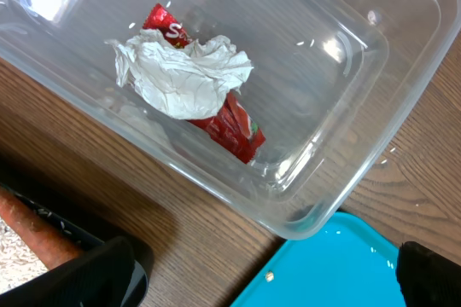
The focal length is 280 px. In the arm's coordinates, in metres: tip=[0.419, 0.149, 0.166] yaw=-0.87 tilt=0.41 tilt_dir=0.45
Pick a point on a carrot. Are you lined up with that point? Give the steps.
Carrot: at (17, 212)
Going straight down, the gripper lands at: (246, 179)
Gap right in the image ~ -0.188 m
Gap up in the image ~ -0.026 m
Image right, in the arm's axes = (cos(yaw), sin(yaw)) = (cos(-0.87), sin(-0.87)) = (0.645, -0.764)
Image up, in the arm's axes = (-sin(yaw), cos(yaw)) = (0.764, 0.645)
Move = gap right * image right + gap up * image up = -0.188 * (0.645, -0.764) + (-0.026) * (0.764, 0.645) = (-0.141, 0.127) m
New position = tip + move = (0.419, 0.149) + (-0.141, 0.127) = (0.278, 0.276) m
Length of the move = sqrt((-0.141)**2 + 0.127**2) = 0.190 m
Lined up (within 0.02 m)? 0.190 >= 0.02, so no
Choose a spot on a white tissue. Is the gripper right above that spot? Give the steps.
White tissue: at (184, 72)
Going straight down, the gripper lands at: (246, 179)
Gap right in the image ~ -0.046 m
Gap up in the image ~ 0.085 m
Image right, in the arm's axes = (cos(yaw), sin(yaw)) = (cos(-0.87), sin(-0.87)) = (0.645, -0.764)
Image up, in the arm's axes = (-sin(yaw), cos(yaw)) = (0.764, 0.645)
Move = gap right * image right + gap up * image up = -0.046 * (0.645, -0.764) + 0.085 * (0.764, 0.645) = (0.035, 0.090) m
New position = tip + move = (0.419, 0.149) + (0.035, 0.090) = (0.454, 0.239) m
Length of the move = sqrt(0.035**2 + 0.090**2) = 0.097 m
Lined up (within 0.02 m)? 0.097 >= 0.02, so no
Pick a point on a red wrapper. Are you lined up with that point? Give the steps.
Red wrapper: at (231, 128)
Going straight down, the gripper lands at: (246, 179)
Gap right in the image ~ -0.013 m
Gap up in the image ~ 0.046 m
Image right, in the arm's axes = (cos(yaw), sin(yaw)) = (cos(-0.87), sin(-0.87)) = (0.645, -0.764)
Image up, in the arm's axes = (-sin(yaw), cos(yaw)) = (0.764, 0.645)
Move = gap right * image right + gap up * image up = -0.013 * (0.645, -0.764) + 0.046 * (0.764, 0.645) = (0.027, 0.040) m
New position = tip + move = (0.419, 0.149) + (0.027, 0.040) = (0.446, 0.189) m
Length of the move = sqrt(0.027**2 + 0.040**2) = 0.048 m
Lined up (within 0.02 m)? 0.048 >= 0.02, so no
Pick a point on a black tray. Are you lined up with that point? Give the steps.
Black tray: at (69, 226)
Going straight down, the gripper lands at: (246, 179)
Gap right in the image ~ -0.151 m
Gap up in the image ~ -0.040 m
Image right, in the arm's axes = (cos(yaw), sin(yaw)) = (cos(-0.87), sin(-0.87)) = (0.645, -0.764)
Image up, in the arm's axes = (-sin(yaw), cos(yaw)) = (0.764, 0.645)
Move = gap right * image right + gap up * image up = -0.151 * (0.645, -0.764) + (-0.040) * (0.764, 0.645) = (-0.128, 0.090) m
New position = tip + move = (0.419, 0.149) + (-0.128, 0.090) = (0.291, 0.239) m
Length of the move = sqrt((-0.128)**2 + 0.090**2) = 0.156 m
Lined up (within 0.02 m)? 0.156 >= 0.02, so no
